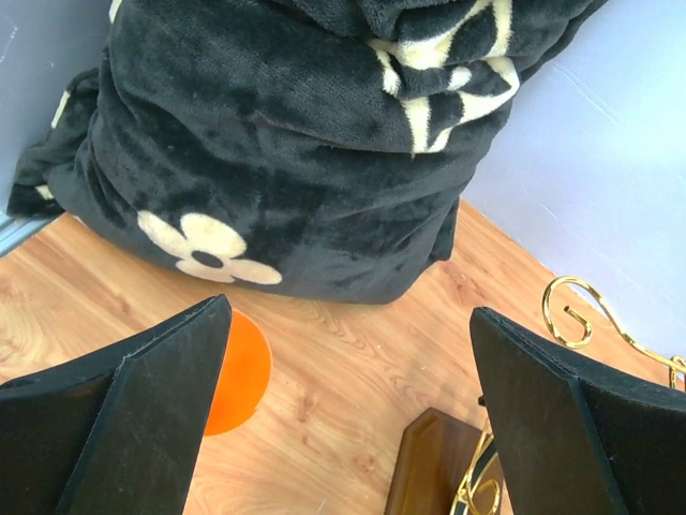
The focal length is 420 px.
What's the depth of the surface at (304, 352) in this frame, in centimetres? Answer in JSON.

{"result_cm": 46.9}

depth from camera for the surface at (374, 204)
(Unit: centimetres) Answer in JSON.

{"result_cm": 30.6}

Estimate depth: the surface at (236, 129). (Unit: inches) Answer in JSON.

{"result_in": 10.4}

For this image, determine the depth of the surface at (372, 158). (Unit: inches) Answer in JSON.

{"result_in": 10.9}

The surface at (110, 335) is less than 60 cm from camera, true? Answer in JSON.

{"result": true}

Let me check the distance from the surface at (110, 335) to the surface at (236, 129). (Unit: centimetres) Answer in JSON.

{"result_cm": 25.9}

